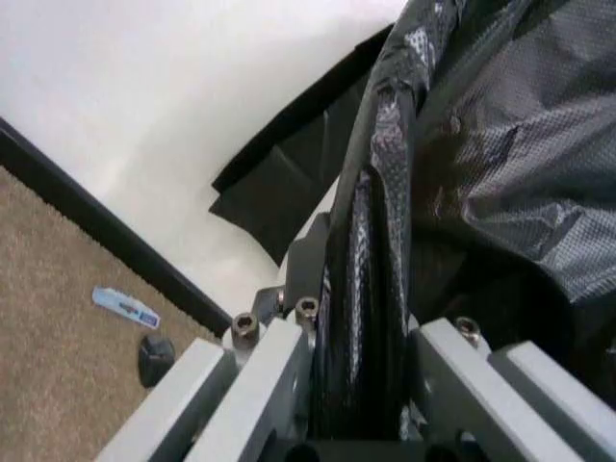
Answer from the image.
Verify: the surface at (188, 254) has smaller depth from the camera than the surface at (380, 35). (Y/N)
Answer:
N
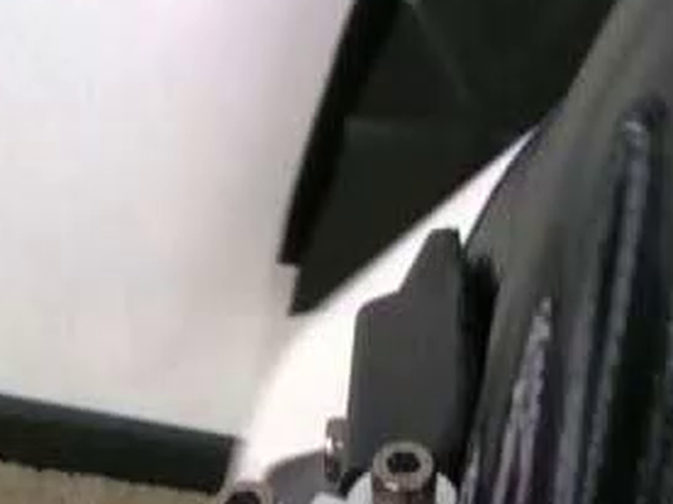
Verify: the surface at (474, 69) has smaller depth from the camera than the surface at (123, 242). (Y/N)
Answer:
Y
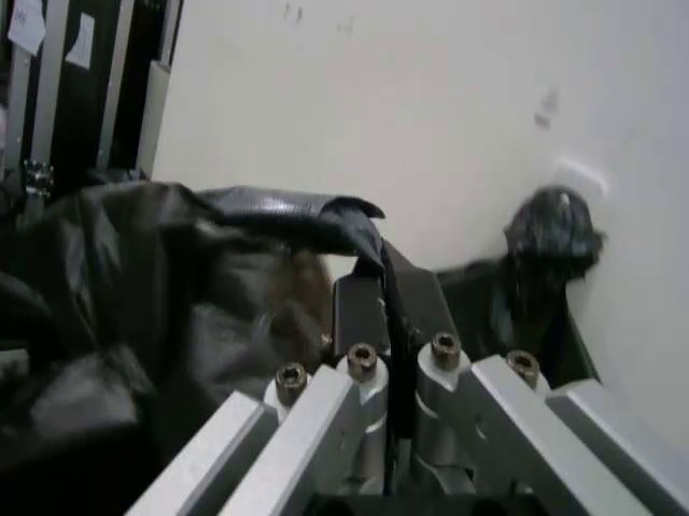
Verify: the surface at (131, 61) has smaller depth from the camera than the surface at (619, 389). (Y/N)
Answer:
N
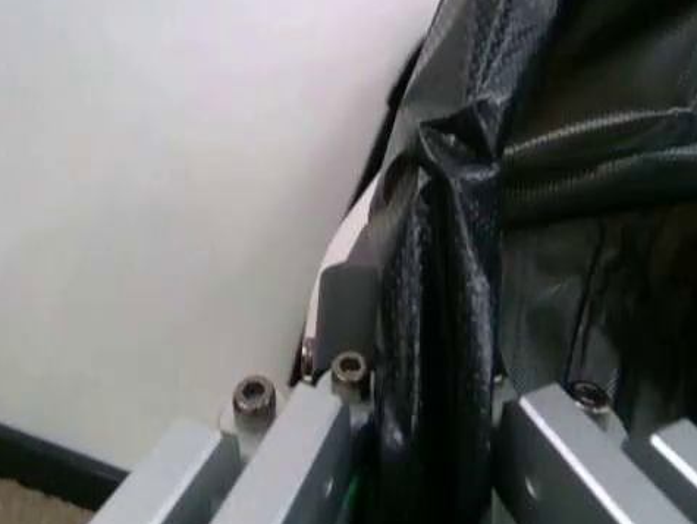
Verify: the surface at (128, 146) has smaller depth from the camera than the surface at (15, 363). (Y/N)
Answer:
Y
